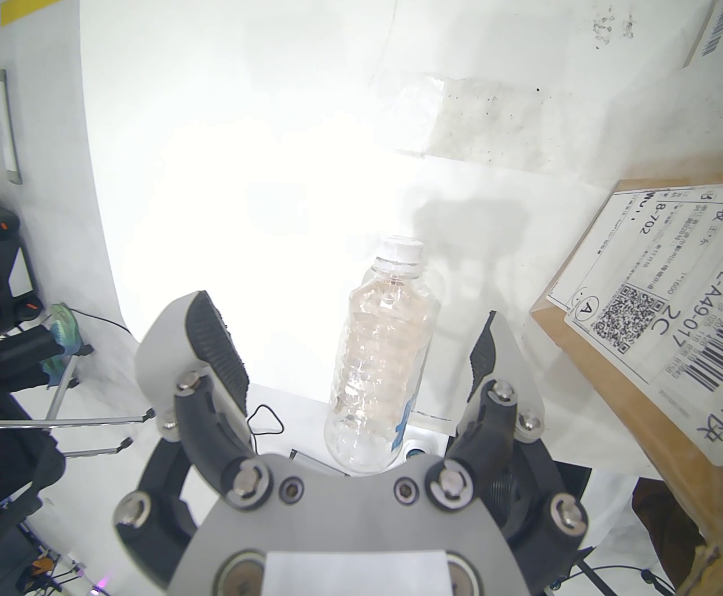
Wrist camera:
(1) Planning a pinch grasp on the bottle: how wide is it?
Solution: 6.0 cm
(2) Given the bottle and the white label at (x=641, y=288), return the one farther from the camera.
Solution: the bottle
